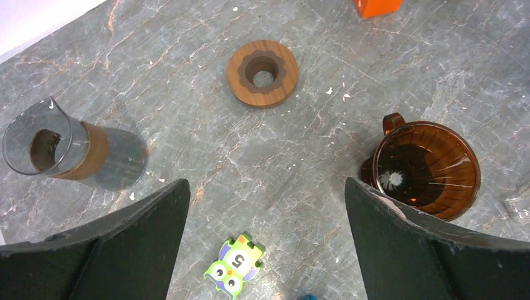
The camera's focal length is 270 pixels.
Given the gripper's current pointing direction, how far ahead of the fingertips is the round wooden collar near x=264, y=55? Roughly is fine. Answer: Approximately 26 cm.
